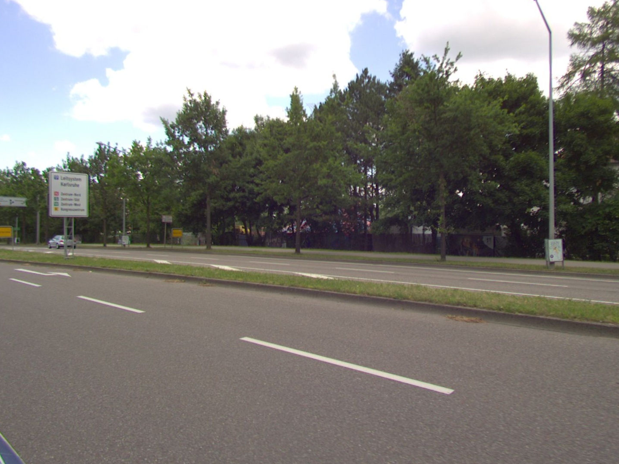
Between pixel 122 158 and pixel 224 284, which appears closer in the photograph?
pixel 224 284

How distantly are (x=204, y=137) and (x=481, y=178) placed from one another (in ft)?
67.1

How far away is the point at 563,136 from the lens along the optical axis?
23.2 meters

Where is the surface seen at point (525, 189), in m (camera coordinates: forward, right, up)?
(21.94, 11.29, 2.17)

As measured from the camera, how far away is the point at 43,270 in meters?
17.8

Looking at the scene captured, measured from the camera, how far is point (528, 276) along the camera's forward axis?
50.4 feet

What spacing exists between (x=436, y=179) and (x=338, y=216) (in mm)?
17126

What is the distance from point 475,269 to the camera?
17.8 m

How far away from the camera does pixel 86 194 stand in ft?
69.6

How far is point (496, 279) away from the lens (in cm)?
1359

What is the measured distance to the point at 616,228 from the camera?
22.8m

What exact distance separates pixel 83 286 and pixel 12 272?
7468 millimetres

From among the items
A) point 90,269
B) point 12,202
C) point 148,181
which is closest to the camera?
point 90,269

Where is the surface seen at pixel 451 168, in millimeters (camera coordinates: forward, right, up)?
(20457, 6860, 2950)

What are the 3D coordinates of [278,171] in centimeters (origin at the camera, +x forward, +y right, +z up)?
(2710, -190, 371)

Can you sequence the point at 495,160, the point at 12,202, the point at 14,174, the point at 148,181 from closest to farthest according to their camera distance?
the point at 495,160, the point at 148,181, the point at 12,202, the point at 14,174

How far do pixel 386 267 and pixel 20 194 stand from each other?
6710 cm

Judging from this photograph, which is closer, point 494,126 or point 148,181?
point 494,126

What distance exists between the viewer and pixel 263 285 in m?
10.1

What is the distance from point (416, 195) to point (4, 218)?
75.7 m

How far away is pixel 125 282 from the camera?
41.7 ft

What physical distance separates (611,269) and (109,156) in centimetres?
4533

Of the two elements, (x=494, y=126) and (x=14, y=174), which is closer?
(x=494, y=126)
